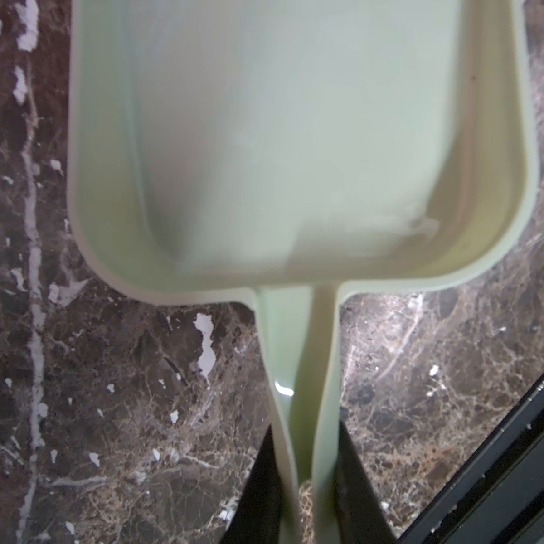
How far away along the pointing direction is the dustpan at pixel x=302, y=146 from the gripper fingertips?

0.05 meters.

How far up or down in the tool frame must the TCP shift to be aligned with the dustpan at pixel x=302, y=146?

Up: 0.07 meters.

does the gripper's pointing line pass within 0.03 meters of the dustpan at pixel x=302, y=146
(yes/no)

No.

